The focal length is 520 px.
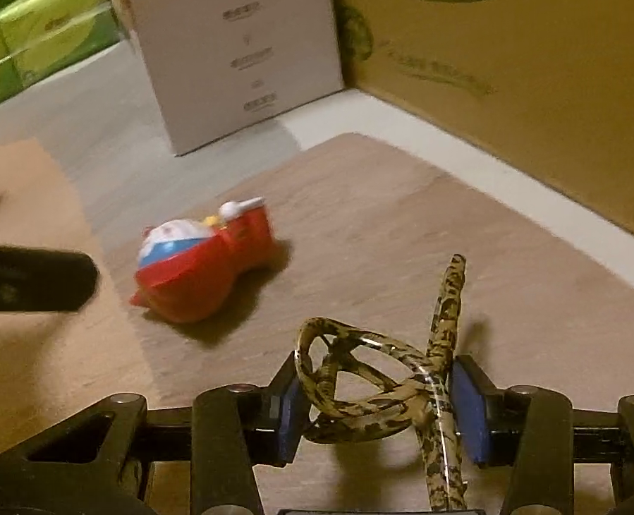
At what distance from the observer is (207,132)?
1.136 feet

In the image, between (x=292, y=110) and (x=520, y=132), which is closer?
(x=520, y=132)

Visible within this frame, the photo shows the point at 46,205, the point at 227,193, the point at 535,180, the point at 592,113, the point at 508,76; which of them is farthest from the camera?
the point at 46,205

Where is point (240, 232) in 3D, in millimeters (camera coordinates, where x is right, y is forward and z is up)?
(-34, 233, 11)

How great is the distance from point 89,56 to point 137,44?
313 millimetres

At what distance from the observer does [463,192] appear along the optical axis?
0.27m

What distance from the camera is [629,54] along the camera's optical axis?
180 millimetres

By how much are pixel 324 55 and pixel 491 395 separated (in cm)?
30.5

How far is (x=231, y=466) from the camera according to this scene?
2.83 inches

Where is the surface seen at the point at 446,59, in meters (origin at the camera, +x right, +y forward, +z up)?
(0.072, 0.280, 0.113)

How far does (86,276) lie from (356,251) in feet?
0.45

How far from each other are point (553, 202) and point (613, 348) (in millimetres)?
95

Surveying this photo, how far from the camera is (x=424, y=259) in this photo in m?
0.24

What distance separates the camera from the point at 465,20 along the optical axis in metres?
0.25

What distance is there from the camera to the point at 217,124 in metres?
0.35

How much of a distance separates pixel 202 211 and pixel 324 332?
0.589 feet

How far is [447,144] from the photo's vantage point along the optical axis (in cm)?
30.6

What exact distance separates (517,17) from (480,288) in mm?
131

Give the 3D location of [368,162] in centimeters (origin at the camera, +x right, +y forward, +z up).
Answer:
(3.0, 30.5, 5.6)

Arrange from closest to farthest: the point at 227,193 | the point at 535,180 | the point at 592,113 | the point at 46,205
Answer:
1. the point at 592,113
2. the point at 535,180
3. the point at 227,193
4. the point at 46,205

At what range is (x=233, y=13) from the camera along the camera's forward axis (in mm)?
304

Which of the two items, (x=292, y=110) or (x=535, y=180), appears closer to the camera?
(x=535, y=180)

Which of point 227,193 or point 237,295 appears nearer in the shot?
point 237,295
